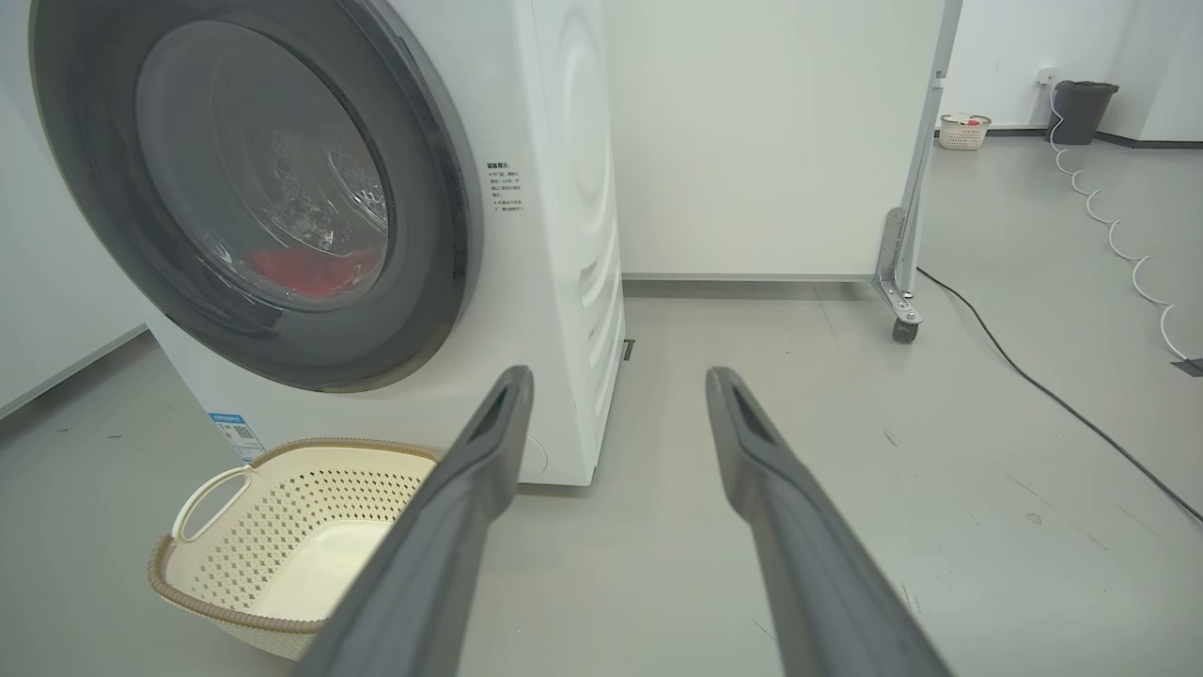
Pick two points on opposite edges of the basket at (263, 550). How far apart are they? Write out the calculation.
True size ≈ 22.1 cm
Endpoints: (214, 621), (341, 439)
Apparent size = √((341 − 214)² + (621 − 439)²) = 222 px
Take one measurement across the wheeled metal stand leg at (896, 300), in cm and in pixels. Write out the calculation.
True size ≈ 24.0 cm
Endpoints: (885, 224), (903, 341)
Apparent size = √((903 − 885)² + (341 − 224)²) = 118 px
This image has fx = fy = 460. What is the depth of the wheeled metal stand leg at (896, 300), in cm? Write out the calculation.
Distance = focal length × true size / apparent size = 460 × 24.0 / 118 = 93.6 cm
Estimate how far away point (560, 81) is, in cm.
44.9
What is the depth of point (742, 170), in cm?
89.5
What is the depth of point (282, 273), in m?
0.523
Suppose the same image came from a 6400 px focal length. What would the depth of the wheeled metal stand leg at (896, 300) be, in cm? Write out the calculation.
Distance = focal length × true size / apparent size = 6400 × 24.0 / 118 = 1301.7 cm
